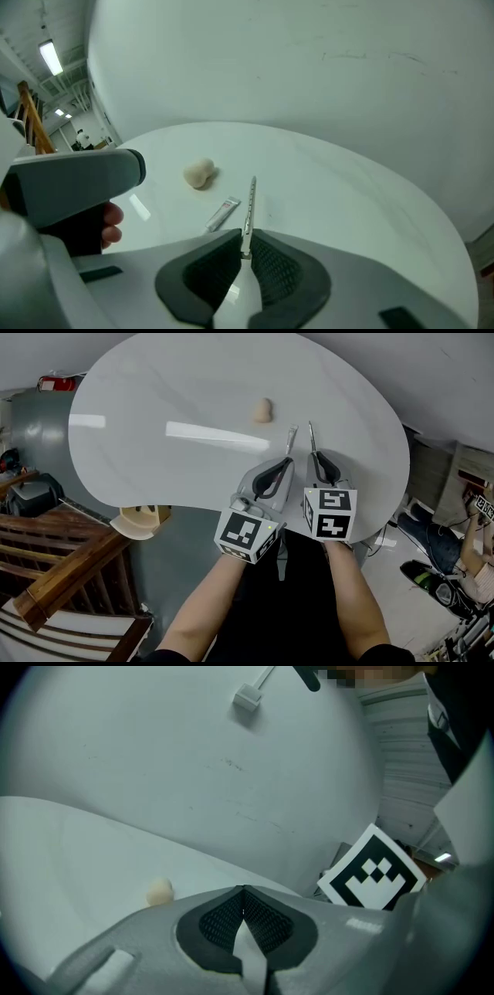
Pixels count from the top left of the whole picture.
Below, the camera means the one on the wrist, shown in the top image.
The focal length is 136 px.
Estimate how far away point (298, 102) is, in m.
0.307
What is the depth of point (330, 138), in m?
0.317
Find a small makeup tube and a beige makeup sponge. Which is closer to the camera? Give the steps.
Small makeup tube: at (223, 214), depth ≈ 18.2 cm
Beige makeup sponge: at (199, 174), depth ≈ 21.1 cm
Depths: 18.2 < 21.1
Answer: small makeup tube
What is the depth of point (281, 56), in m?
0.256
